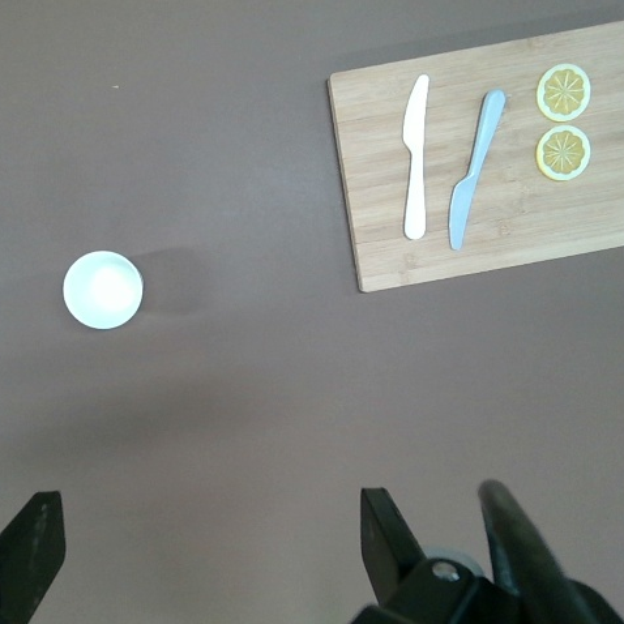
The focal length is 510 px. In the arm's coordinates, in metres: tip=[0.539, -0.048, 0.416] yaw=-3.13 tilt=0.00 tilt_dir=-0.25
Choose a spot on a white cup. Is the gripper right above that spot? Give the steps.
White cup: at (103, 283)
Spot straight below the gripper: (233, 323)
Offset right in the picture ≈ -0.131 m
Offset up in the picture ≈ 0.050 m
Picture right, in the arm's axes = (cos(yaw), sin(yaw)) = (cos(-3.13), sin(-3.13)) = (-1.000, -0.012)
Picture up, in the arm's axes = (-sin(yaw), cos(yaw)) = (0.012, -1.000)
Move = offset right × picture right + offset up × picture up = -0.131 × (-1.000, -0.012) + 0.050 × (0.012, -1.000) = (0.132, -0.048) m
Target = tip + move = (0.539, -0.048) + (0.132, -0.048) = (0.671, -0.096) m
Length of the move = √(0.132² + (-0.048)²) = 0.140 m
Lined up (within 0.02 m)? 0.140 ≥ 0.02, so no
